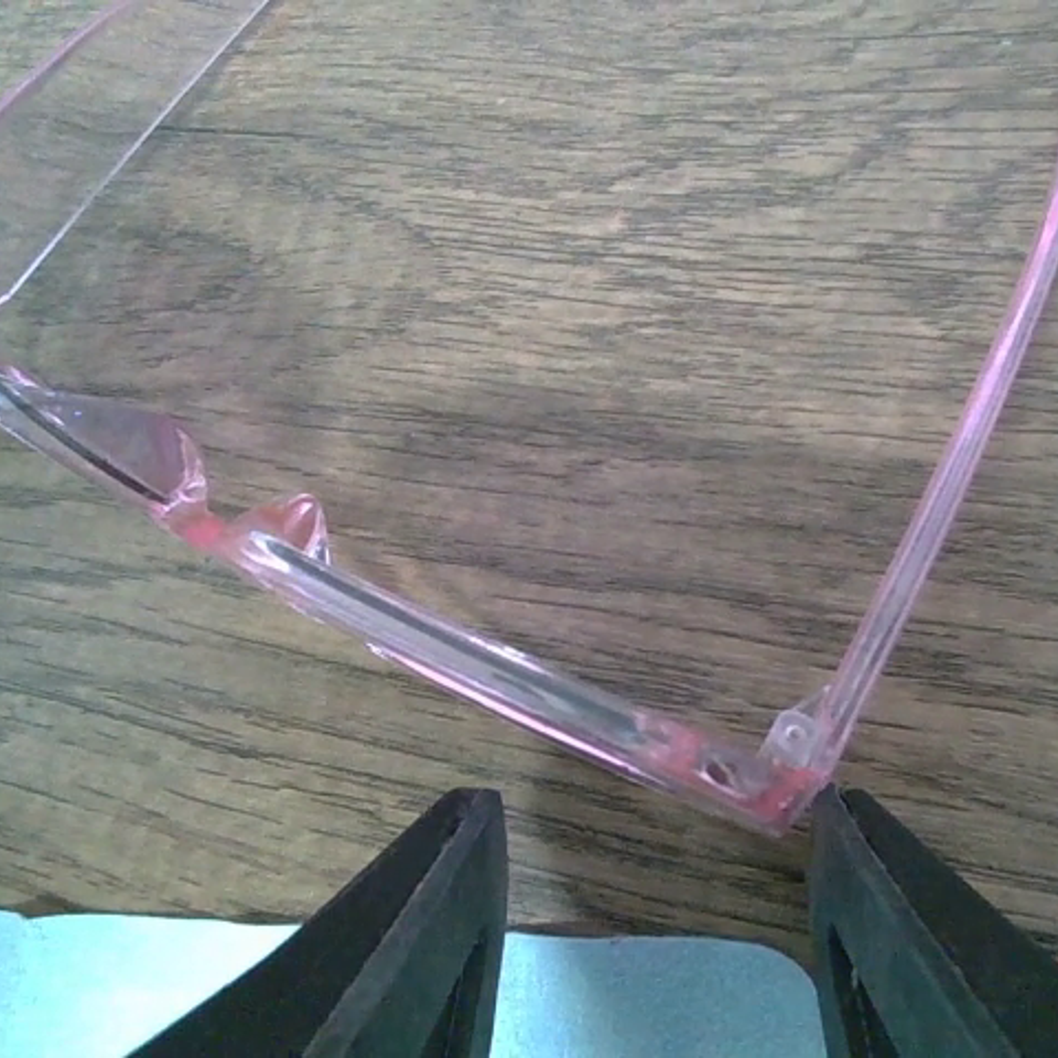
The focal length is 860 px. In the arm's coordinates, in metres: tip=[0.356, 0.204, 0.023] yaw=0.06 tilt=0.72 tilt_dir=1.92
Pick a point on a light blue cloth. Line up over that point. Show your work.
Light blue cloth: pixel (65, 986)
Where the gripper would land: (673, 832)
Offset right in the picture ≈ -0.088 m
Offset up in the picture ≈ -0.024 m
Picture right, in the arm's axes = (cos(yaw), sin(yaw)) = (cos(0.06), sin(0.06)) = (0.998, 0.060)
Picture up, in the arm's axes = (-sin(yaw), cos(yaw)) = (-0.060, 0.998)
Move = offset right × picture right + offset up × picture up = -0.088 × (0.998, 0.060) + (-0.024) × (-0.060, 0.998) = (-0.086, -0.029) m
Goal = tip + move = (0.356, 0.204) + (-0.086, -0.029) = (0.270, 0.175) m
Length of the move = √((-0.086)² + (-0.029)²) = 0.091 m
Lined up already (within 0.02 m)? 0.091 ≥ 0.02, so no
